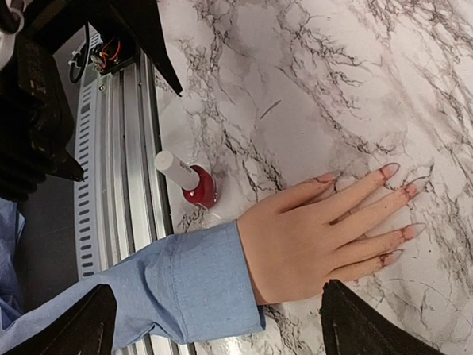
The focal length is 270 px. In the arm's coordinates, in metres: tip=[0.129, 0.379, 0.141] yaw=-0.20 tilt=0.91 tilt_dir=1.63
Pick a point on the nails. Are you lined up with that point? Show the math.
Nails: at (390, 167)
Going straight down, the gripper lands at: (262, 288)
Error right in the picture ~ 0.112 m
Error up in the picture ~ 0.083 m
Picture right, in the arm's axes = (cos(yaw), sin(yaw)) = (cos(-0.20), sin(-0.20)) = (0.980, -0.199)
Picture up, in the arm's axes = (-sin(yaw), cos(yaw)) = (0.199, 0.980)
Move = error right * picture right + error up * picture up = 0.112 * (0.980, -0.199) + 0.083 * (0.199, 0.980) = (0.126, 0.059) m
New position = tip + move = (0.129, 0.379) + (0.126, 0.059) = (0.255, 0.438) m
Length of the move = sqrt(0.126**2 + 0.059**2) = 0.139 m
Lined up (within 0.02 m)? 0.139 >= 0.02, so no
